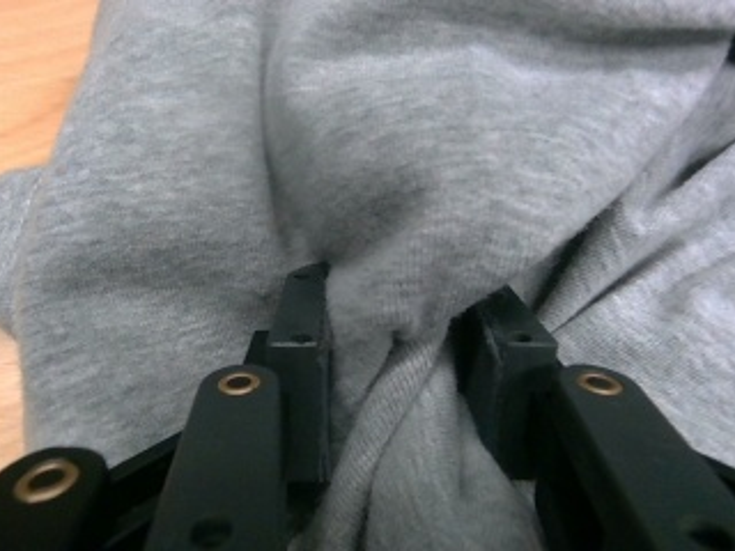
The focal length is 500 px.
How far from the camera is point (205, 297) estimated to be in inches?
3.60

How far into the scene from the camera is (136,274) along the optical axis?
0.087 meters

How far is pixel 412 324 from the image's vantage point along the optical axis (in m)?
0.085

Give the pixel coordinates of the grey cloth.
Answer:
(494, 148)

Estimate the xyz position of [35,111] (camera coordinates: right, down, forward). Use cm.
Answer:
(-9.6, -4.8, 13.7)

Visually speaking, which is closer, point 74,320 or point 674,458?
point 674,458

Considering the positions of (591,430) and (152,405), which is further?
(152,405)

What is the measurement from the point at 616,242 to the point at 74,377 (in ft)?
0.341

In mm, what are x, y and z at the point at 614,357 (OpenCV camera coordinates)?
(46, 15, 96)

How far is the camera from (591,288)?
0.100 m

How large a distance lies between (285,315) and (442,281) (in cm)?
2.6

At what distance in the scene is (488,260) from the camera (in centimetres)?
8.3

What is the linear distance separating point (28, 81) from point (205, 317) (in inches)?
4.26

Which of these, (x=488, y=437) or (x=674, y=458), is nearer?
(x=674, y=458)

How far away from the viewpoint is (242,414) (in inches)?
2.47

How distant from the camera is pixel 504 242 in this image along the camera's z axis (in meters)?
0.083

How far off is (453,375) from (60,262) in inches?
2.85

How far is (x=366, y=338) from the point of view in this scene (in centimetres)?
8.6
